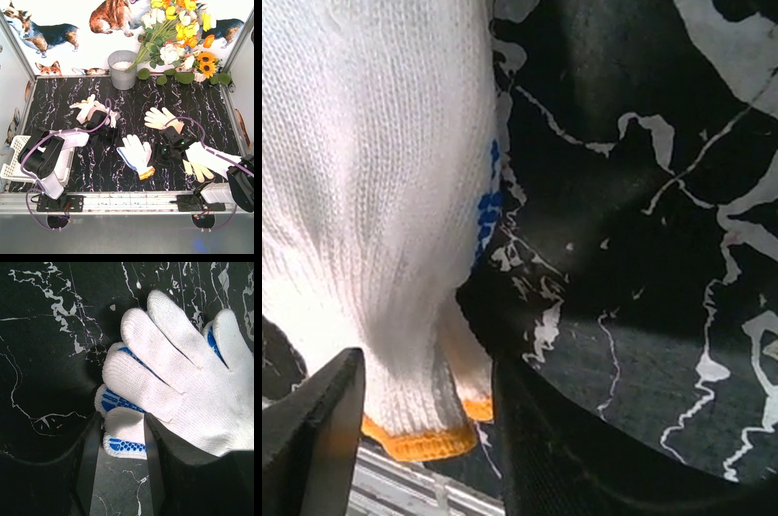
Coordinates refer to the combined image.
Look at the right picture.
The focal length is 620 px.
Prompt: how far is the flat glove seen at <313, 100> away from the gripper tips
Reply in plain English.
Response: From the fingertips, the distance to the flat glove seen at <313, 100> comes to 2.6 inches.

